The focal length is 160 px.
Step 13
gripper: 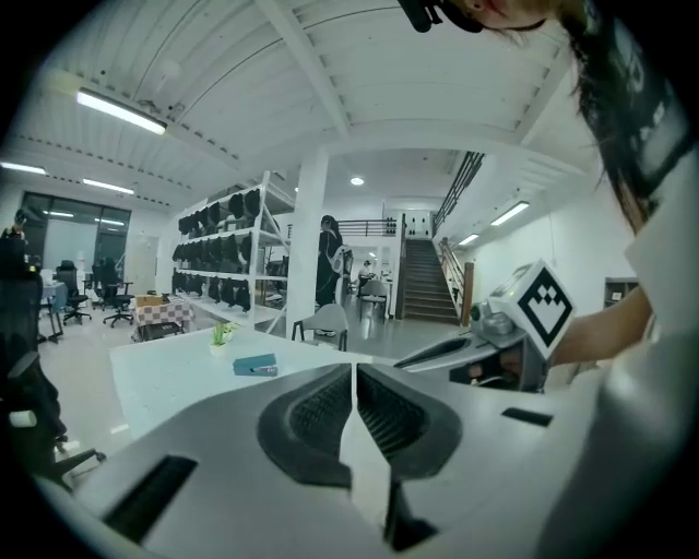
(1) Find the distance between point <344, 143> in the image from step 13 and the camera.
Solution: 166 cm
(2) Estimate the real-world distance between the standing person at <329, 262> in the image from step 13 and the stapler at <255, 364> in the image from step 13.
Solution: 171 cm
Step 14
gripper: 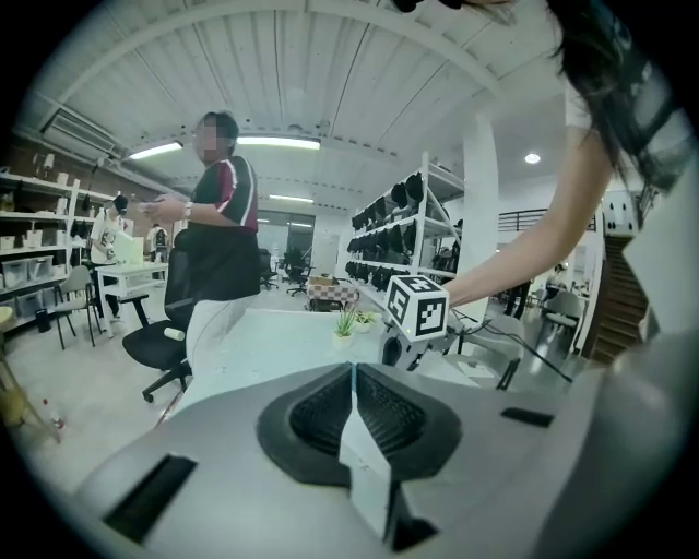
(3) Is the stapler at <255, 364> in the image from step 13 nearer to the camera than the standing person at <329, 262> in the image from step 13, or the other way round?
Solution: the stapler
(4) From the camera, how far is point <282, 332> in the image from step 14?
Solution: 51 cm
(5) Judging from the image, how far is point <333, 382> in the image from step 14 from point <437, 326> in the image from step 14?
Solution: 19 cm
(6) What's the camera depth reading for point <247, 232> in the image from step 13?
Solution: 132 cm
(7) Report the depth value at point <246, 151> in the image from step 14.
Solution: 239 cm
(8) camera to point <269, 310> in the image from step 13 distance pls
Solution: 185 cm
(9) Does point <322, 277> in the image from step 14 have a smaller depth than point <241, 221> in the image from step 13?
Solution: no
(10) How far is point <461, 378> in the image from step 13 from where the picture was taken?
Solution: 12 cm
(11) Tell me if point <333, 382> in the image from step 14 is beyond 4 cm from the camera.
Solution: yes
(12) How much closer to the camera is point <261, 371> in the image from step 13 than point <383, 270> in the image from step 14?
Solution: 132 cm
